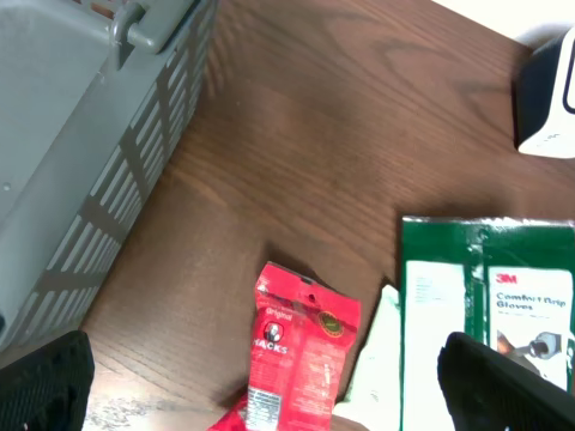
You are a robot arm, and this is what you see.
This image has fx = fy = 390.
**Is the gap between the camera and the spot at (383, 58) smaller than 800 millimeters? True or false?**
True.

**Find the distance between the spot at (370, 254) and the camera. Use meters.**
~0.414 meters.

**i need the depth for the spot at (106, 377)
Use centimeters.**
~33.6 centimeters.

